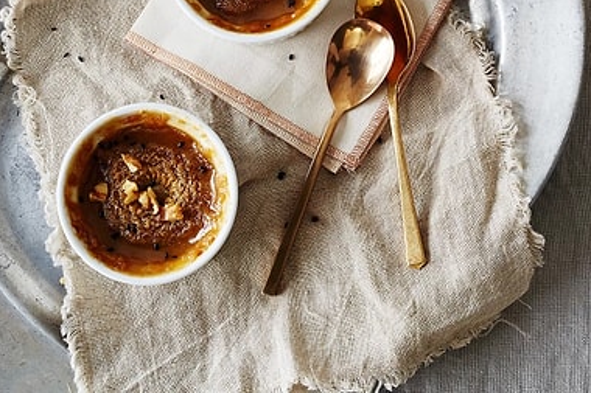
1. Can u tell how long the spoon handle at pixel [300, 207] is
(Unit: metres)
About 0.097m.
2. Depth of the gold spoon at pixel [403, 36] from the viewer (metres)?
The camera is 0.780m from the gold spoon at pixel [403, 36].
3. Please estimate how far the spoon handle at pixel [300, 207] lies from the beige linen napkin at pixel [302, 55]. (Unit: metres)
It's about 0.076m.
